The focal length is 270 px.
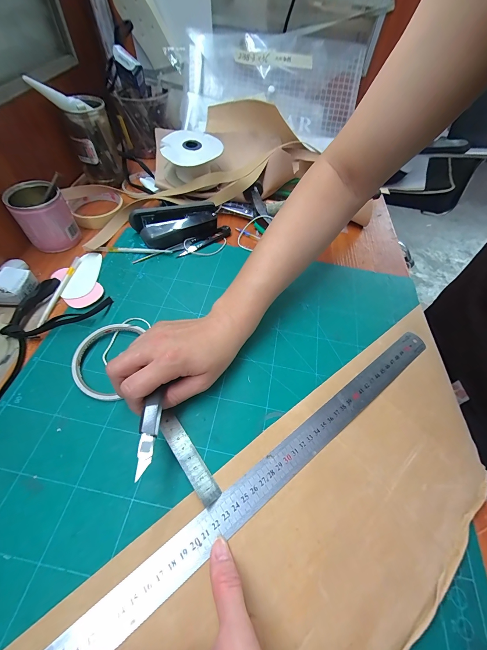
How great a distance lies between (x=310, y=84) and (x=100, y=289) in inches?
20.75

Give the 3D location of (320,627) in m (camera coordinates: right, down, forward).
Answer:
(0.055, 0.215, 0.190)

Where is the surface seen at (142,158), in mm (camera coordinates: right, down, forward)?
(-212, -350, 562)

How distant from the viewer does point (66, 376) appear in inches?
11.20

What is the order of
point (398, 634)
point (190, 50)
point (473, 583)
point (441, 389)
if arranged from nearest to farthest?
point (398, 634), point (473, 583), point (441, 389), point (190, 50)

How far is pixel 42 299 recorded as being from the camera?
1.091 ft

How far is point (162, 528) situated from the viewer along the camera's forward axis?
21.7 centimetres

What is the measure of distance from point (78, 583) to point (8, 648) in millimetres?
46

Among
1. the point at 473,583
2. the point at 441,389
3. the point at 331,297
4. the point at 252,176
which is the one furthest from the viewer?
the point at 252,176

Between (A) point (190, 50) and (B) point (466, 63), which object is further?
(A) point (190, 50)

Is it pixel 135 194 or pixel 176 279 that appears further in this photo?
pixel 135 194

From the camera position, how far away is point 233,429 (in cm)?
26.5

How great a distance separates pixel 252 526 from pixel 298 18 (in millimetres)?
833

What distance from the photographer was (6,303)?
0.32 meters

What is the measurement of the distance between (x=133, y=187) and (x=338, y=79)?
1.393 feet

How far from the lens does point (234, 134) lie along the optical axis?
0.49 metres

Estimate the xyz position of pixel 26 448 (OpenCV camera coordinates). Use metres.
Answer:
(-0.196, 0.112, 0.242)

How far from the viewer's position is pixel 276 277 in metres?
0.30

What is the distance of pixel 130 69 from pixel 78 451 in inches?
22.27

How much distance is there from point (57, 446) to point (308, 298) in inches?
12.66

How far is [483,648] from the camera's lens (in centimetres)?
19.1

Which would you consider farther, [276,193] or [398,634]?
[276,193]

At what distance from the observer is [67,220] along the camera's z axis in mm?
380
